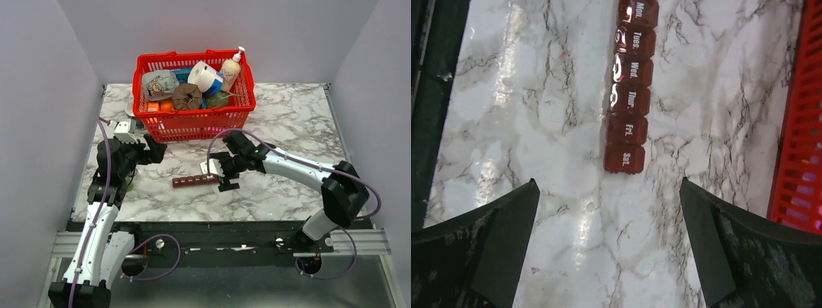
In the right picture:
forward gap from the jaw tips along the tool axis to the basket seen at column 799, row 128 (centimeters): 11.8
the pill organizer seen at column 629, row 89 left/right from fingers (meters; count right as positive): +0.018
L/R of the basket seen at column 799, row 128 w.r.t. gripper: right
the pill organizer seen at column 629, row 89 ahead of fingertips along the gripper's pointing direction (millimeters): 122
